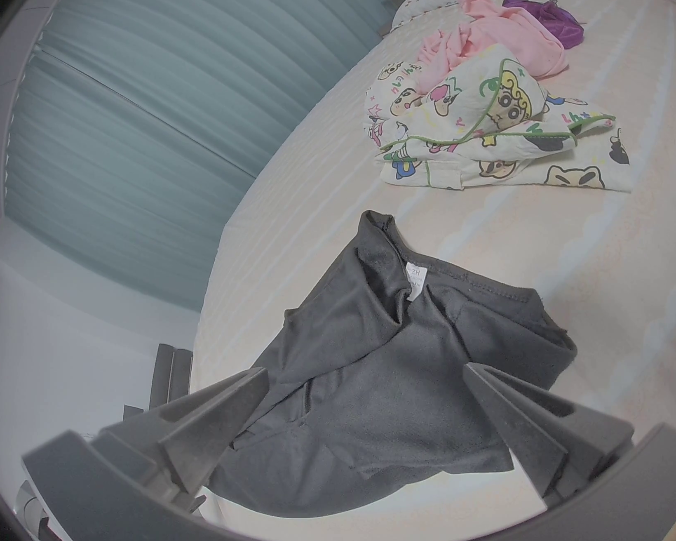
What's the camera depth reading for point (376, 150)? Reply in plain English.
About 31.2 cm from the camera.
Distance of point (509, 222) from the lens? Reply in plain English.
13.2 cm from the camera.
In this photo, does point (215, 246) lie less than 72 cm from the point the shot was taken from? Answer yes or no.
No.
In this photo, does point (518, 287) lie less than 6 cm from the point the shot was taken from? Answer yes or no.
No.
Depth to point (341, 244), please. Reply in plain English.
It's 27.9 cm away.
